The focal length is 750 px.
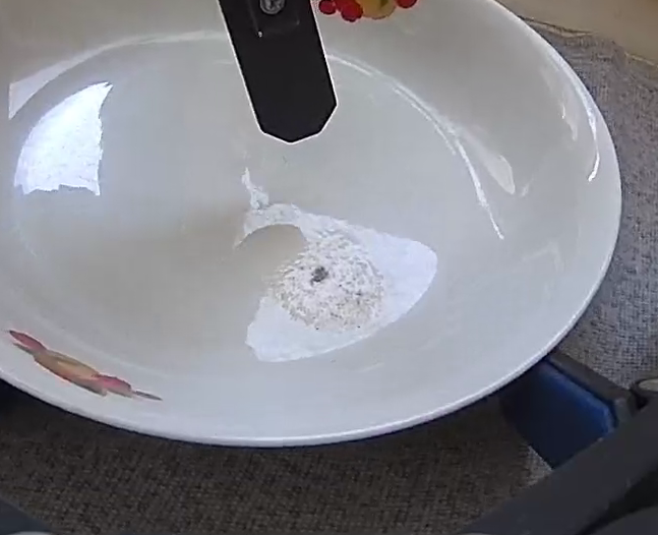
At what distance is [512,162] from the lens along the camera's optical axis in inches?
7.05

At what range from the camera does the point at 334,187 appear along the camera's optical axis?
0.178 m

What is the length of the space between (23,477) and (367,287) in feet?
0.261

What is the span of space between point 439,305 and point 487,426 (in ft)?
0.098

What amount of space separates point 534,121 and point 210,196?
0.080 m

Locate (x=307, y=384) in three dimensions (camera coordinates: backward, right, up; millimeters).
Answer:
(-142, -4, -22)

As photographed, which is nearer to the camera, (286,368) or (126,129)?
(286,368)

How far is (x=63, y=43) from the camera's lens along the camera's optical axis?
0.181 m

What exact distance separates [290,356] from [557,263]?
0.181ft

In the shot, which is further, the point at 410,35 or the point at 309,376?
the point at 410,35

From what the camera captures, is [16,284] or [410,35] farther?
[410,35]

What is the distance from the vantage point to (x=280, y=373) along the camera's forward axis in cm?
14.2

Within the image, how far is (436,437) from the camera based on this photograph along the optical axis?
6.15 inches

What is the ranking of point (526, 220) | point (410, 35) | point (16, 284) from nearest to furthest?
point (16, 284) < point (526, 220) < point (410, 35)

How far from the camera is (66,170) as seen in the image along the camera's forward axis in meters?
0.164

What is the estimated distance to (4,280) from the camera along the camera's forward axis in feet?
0.445

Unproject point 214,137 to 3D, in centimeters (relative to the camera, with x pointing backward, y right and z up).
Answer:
(-18.0, -2.8, 3.1)

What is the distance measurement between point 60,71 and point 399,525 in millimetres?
134

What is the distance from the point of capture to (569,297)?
5.24 inches

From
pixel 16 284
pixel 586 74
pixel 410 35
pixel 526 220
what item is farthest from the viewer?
pixel 586 74

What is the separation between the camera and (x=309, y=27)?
15.5cm

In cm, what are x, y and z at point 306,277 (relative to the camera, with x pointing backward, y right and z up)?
(-15.9, -0.5, -0.2)
